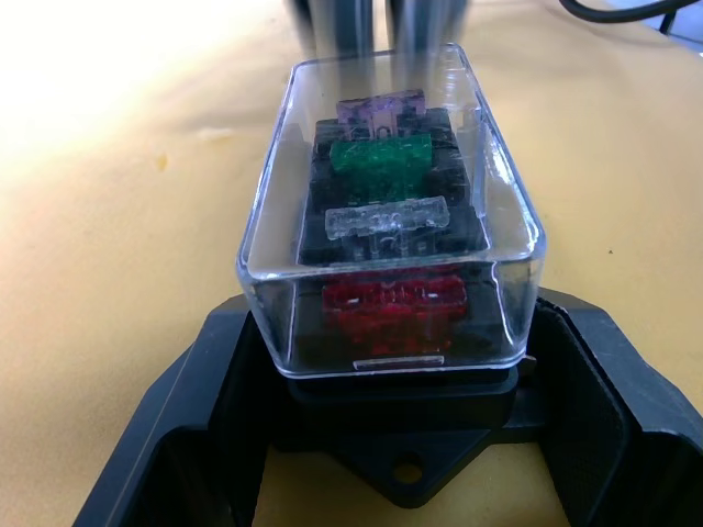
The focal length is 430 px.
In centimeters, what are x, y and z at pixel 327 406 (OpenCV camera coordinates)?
(-0.4, 2.3, 7.1)

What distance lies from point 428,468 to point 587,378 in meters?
0.030

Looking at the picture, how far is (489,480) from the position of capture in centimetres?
7.7

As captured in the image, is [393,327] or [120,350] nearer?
[393,327]

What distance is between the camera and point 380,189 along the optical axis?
0.261ft

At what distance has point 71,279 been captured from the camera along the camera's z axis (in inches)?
4.77

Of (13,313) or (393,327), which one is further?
(13,313)

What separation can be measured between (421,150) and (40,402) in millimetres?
100

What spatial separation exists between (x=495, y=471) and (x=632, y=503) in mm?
23

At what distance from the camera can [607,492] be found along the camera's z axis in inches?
2.42

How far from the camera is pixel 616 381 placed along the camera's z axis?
6.0cm

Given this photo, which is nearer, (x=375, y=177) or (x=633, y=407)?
(x=633, y=407)

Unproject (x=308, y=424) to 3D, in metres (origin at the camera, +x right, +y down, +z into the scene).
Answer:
(-0.007, 0.028, 0.074)

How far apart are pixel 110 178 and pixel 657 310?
0.174 meters

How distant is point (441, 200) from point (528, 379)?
35 millimetres

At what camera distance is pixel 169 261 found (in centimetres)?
12.2

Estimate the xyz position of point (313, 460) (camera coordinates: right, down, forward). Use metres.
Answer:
(-0.007, 0.037, 0.080)

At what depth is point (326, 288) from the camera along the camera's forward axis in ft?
0.204

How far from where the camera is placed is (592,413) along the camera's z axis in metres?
0.062

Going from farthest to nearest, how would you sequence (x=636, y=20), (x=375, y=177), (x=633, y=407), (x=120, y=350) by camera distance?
(x=636, y=20) > (x=120, y=350) > (x=375, y=177) > (x=633, y=407)

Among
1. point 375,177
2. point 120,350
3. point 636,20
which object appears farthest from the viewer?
point 636,20

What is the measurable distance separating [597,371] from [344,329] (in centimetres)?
3.8

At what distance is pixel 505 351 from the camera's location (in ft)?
0.216
